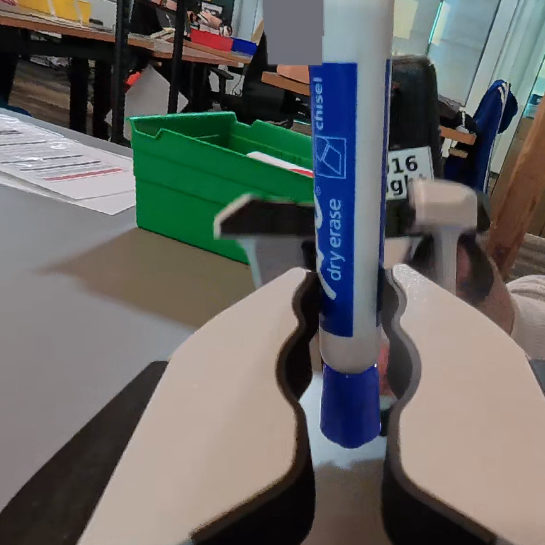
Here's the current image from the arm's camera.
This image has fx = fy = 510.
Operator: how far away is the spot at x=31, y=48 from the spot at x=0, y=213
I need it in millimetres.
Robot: 2234
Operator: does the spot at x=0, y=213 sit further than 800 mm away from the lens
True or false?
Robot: False
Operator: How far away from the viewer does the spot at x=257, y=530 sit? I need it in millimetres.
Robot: 67
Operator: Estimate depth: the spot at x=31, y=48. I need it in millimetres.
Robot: 2426
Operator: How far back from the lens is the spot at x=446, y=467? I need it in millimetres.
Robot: 68
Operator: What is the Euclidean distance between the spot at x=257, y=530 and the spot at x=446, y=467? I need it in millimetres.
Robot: 28
